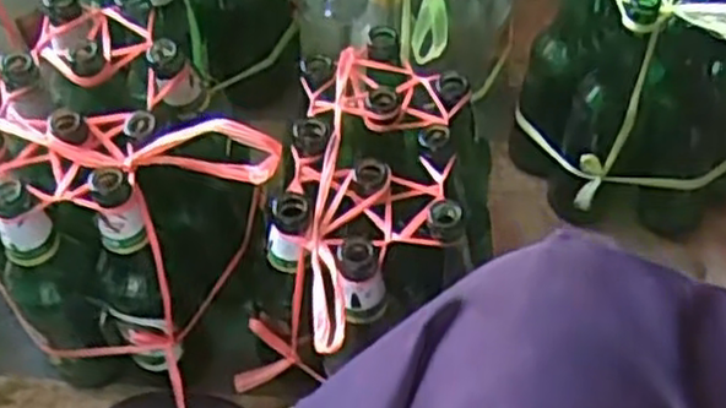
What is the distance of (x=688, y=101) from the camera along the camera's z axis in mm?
844

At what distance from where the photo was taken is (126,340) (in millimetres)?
749

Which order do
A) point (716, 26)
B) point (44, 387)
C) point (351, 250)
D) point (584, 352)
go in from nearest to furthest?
point (584, 352) → point (351, 250) → point (716, 26) → point (44, 387)

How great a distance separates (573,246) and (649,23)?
17.94 inches

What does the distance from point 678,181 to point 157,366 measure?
0.53m

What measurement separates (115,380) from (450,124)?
37.6 cm

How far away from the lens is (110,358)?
76.1cm

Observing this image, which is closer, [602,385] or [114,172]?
[602,385]

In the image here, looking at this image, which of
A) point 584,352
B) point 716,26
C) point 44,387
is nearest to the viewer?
point 584,352

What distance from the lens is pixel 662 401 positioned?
1.045 feet

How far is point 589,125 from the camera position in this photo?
0.82 meters

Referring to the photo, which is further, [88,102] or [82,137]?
[88,102]

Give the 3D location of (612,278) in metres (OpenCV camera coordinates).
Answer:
(0.095, 0.029, 0.334)

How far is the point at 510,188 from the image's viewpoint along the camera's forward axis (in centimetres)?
93.3

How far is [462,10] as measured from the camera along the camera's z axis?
902 millimetres

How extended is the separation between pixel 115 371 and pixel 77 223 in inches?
6.12

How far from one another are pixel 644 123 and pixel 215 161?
432 mm

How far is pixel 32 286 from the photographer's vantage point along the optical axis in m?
0.68

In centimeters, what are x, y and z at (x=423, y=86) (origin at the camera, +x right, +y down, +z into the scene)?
(4.8, -9.4, 69.2)

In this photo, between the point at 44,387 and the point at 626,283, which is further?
the point at 44,387

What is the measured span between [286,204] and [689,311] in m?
0.33

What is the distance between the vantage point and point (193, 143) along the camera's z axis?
641 millimetres

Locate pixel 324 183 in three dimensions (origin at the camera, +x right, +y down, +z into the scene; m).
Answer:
(-0.028, -0.016, 0.643)
